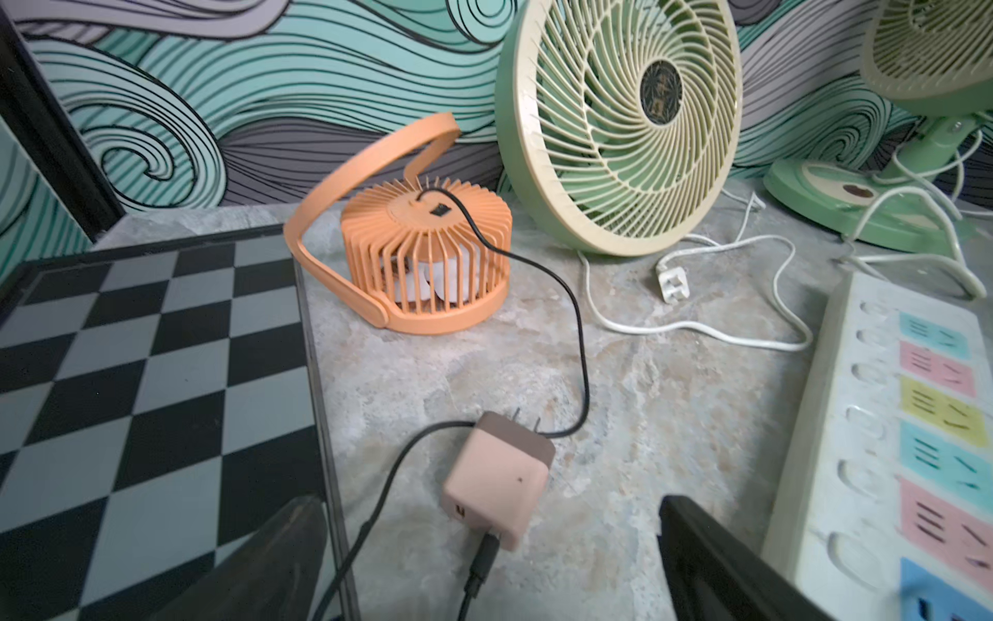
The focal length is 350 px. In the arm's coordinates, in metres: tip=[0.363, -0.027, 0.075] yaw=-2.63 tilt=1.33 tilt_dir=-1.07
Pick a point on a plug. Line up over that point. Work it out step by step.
Plug: pixel (498, 477)
Spot straight below the gripper: (485, 582)
Error right in the picture ≈ 0.005 m
Error up in the picture ≈ 0.034 m
Picture right, in the arm's axes = (cos(yaw), sin(yaw)) = (cos(-2.63), sin(-2.63)) = (-0.872, -0.490)
Picture up, in the arm's axes = (-sin(yaw), cos(yaw)) = (0.490, -0.872)
Move = error right × picture right + error up × picture up = 0.005 × (-0.872, -0.490) + 0.034 × (0.490, -0.872) = (0.012, -0.032) m
Goal = tip + move = (0.363, -0.027) + (0.012, -0.032) = (0.375, -0.059) m
Distance to move = √(0.012² + (-0.032)²) = 0.034 m
Already lined up (within 0.02 m)? 0.034 ≥ 0.02, so no
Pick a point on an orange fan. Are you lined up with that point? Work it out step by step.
Orange fan: pixel (429, 281)
Spot straight below the gripper: (485, 582)
Error right in the picture ≈ -0.039 m
Error up in the picture ≈ 0.142 m
Picture right, in the arm's axes = (cos(yaw), sin(yaw)) = (cos(-2.63), sin(-2.63)) = (-0.872, -0.490)
Picture up, in the arm's axes = (-sin(yaw), cos(yaw)) = (0.490, -0.872)
Move = error right × picture right + error up × picture up = -0.039 × (-0.872, -0.490) + 0.142 × (0.490, -0.872) = (0.104, -0.105) m
Goal = tip + move = (0.363, -0.027) + (0.104, -0.105) = (0.467, -0.132) m
Distance to move = √(0.104² + (-0.105)²) = 0.148 m
Lined up (within 0.02 m)? 0.148 ≥ 0.02, so no
